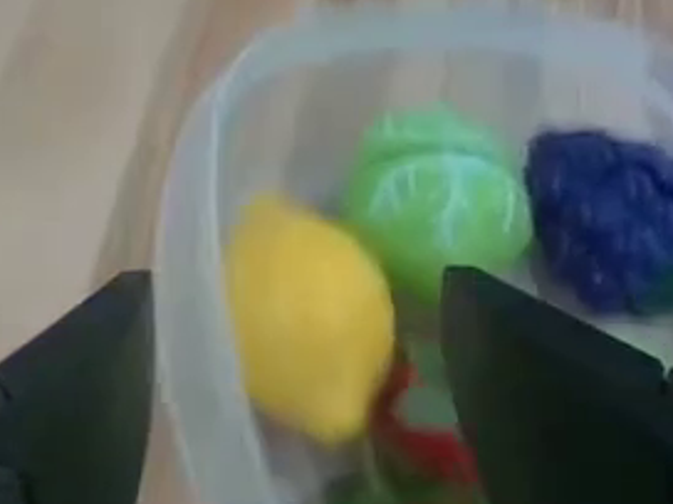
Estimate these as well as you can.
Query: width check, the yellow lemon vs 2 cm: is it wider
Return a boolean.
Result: True
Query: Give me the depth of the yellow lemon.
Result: Maybe 17.6 cm.
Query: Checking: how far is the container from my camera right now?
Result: About 28.5 cm from the camera.
